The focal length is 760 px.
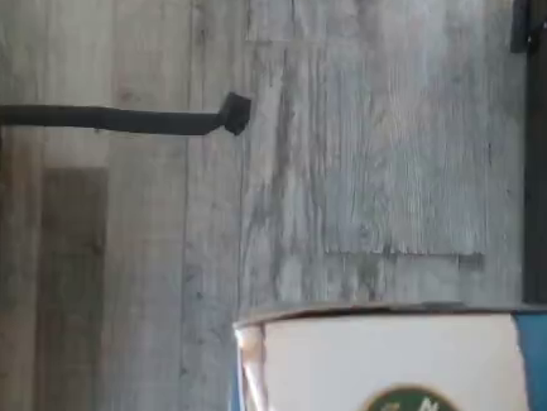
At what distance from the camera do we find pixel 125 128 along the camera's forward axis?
64.3cm

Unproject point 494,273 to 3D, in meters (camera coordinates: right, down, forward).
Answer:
(0.181, 0.056, 0.630)

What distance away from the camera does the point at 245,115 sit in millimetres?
642

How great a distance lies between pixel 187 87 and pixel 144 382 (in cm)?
24.8

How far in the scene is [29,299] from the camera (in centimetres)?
63.1

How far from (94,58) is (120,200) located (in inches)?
4.89

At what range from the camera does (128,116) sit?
644 millimetres

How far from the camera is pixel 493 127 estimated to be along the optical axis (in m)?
0.641

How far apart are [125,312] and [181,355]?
5.8 cm

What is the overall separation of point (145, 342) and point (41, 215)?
0.452 ft

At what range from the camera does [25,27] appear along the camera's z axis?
0.652 m

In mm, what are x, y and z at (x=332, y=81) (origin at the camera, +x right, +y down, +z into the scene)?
(50, -105, 645)

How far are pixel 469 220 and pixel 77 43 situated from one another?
363 millimetres

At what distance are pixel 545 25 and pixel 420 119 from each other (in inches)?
4.68

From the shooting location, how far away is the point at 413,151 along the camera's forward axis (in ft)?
2.096

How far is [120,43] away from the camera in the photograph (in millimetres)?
650

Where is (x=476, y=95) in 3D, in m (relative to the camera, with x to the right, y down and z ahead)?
(0.171, -0.092, 0.644)

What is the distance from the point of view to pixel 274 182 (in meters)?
0.636
